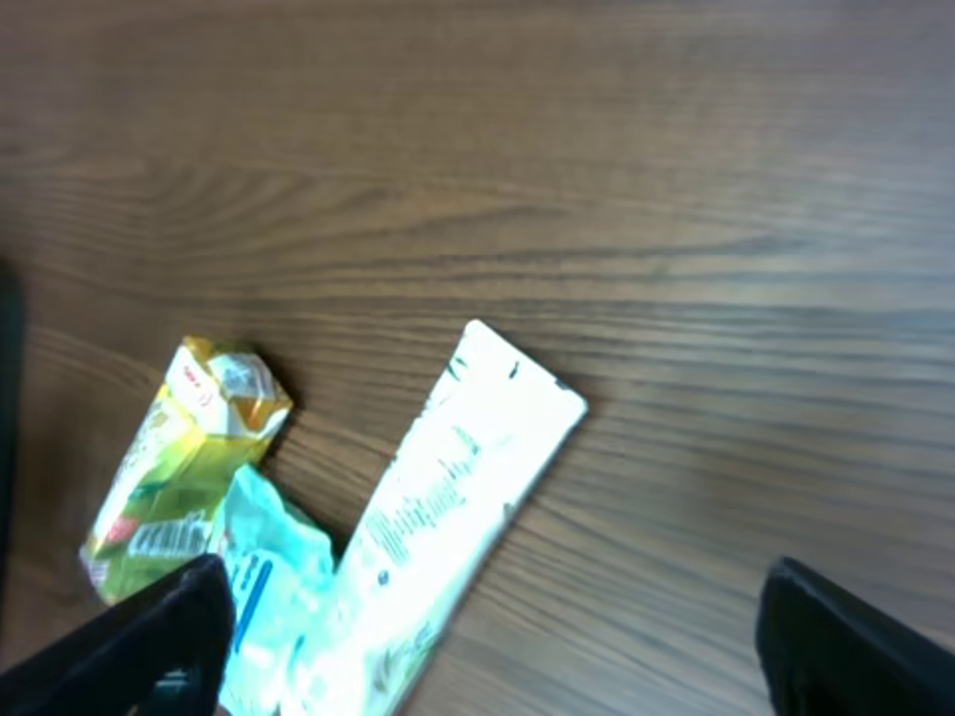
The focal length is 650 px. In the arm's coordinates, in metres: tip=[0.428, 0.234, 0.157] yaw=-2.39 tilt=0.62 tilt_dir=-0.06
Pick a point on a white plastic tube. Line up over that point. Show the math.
White plastic tube: at (500, 416)
Going straight down, the gripper lands at: (685, 452)
Gap right in the image ≈ -0.067 m
Gap up in the image ≈ 0.012 m
Image right, in the arm's axes = (cos(yaw), sin(yaw)) = (cos(-2.39), sin(-2.39)) = (-0.731, -0.683)
Image up, in the arm's axes = (-sin(yaw), cos(yaw)) = (0.683, -0.731)
Move = gap right · image right + gap up · image up = -0.067 · (-0.731, -0.683) + 0.012 · (0.683, -0.731) = (0.057, 0.037) m
Goal = tip + move = (0.428, 0.234) + (0.057, 0.037) = (0.485, 0.271) m
Distance to move = √(0.057² + 0.037²) = 0.068 m
Lined up to begin with (within 0.02 m)? 0.068 ≥ 0.02, so no
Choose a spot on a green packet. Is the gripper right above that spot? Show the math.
Green packet: at (221, 404)
Going straight down, the gripper lands at: (685, 452)
Gap right in the image ≈ -0.196 m
Gap up in the image ≈ 0.012 m
Image right, in the arm's axes = (cos(yaw), sin(yaw)) = (cos(-2.39), sin(-2.39)) = (-0.731, -0.683)
Image up, in the arm's axes = (-sin(yaw), cos(yaw)) = (0.683, -0.731)
Move = gap right · image right + gap up · image up = -0.196 · (-0.731, -0.683) + 0.012 · (0.683, -0.731) = (0.151, 0.125) m
Goal = tip + move = (0.428, 0.234) + (0.151, 0.125) = (0.579, 0.359) m
Distance to move = √(0.151² + 0.125²) = 0.196 m
Lined up (within 0.02 m)? 0.196 ≥ 0.02, so no
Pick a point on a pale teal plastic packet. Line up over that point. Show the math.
Pale teal plastic packet: at (273, 547)
Going straight down, the gripper lands at: (685, 452)
Gap right in the image ≈ -0.185 m
Gap up in the image ≈ -0.056 m
Image right, in the arm's axes = (cos(yaw), sin(yaw)) = (cos(-2.39), sin(-2.39)) = (-0.731, -0.683)
Image up, in the arm's axes = (-sin(yaw), cos(yaw)) = (0.683, -0.731)
Move = gap right · image right + gap up · image up = -0.185 · (-0.731, -0.683) + (-0.056) · (0.683, -0.731) = (0.097, 0.167) m
Goal = tip + move = (0.428, 0.234) + (0.097, 0.167) = (0.525, 0.401) m
Distance to move = √(0.097² + 0.167²) = 0.193 m
Lined up to begin with (within 0.02 m)? 0.193 ≥ 0.02, so no
